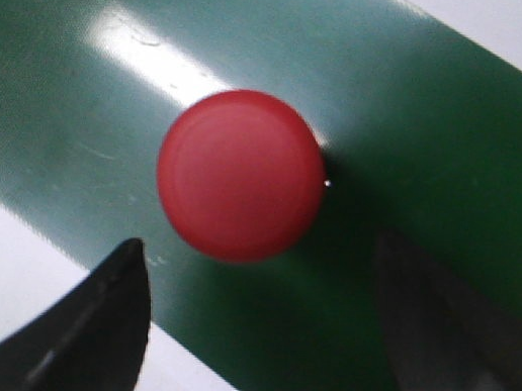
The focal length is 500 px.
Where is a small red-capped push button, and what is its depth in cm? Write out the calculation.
Location: (241, 174)
Opposite edges: (206, 99), (275, 254)
Size in pixels = √((275 − 206)² + (254 − 99)²) = 170 px
Actual size ≈ 3.8 cm
Distance from the camera = focal length × actual size / size in pixels = 500 × 3.8 / 170 = 11.2 cm
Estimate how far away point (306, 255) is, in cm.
17.9
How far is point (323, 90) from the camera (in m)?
0.182
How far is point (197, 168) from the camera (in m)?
0.111
